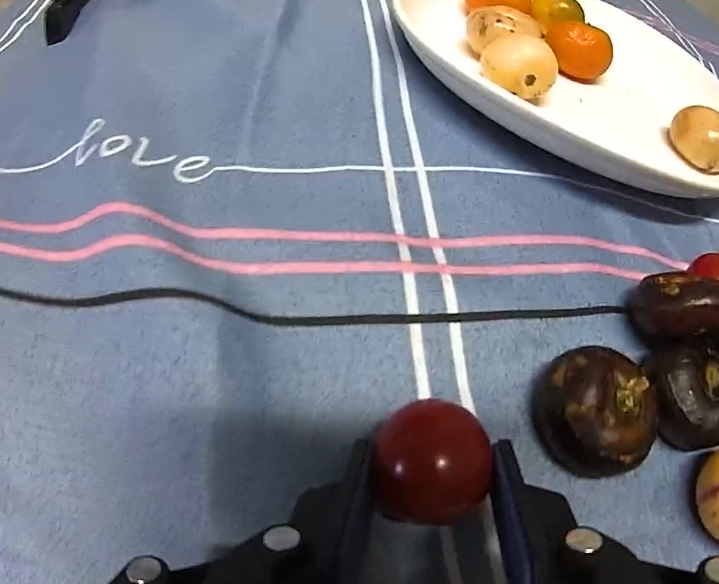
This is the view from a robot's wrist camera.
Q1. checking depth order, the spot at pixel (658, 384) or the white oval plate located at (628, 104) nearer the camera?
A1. the spot at pixel (658, 384)

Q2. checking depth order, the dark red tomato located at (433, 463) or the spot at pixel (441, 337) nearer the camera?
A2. the dark red tomato located at (433, 463)

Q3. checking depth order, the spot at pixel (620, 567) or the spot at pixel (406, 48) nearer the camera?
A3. the spot at pixel (620, 567)

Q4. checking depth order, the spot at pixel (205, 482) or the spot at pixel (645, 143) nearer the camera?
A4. the spot at pixel (205, 482)

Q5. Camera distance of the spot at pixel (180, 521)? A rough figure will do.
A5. 4 inches

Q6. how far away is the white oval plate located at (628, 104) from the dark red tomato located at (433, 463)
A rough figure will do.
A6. 11 inches

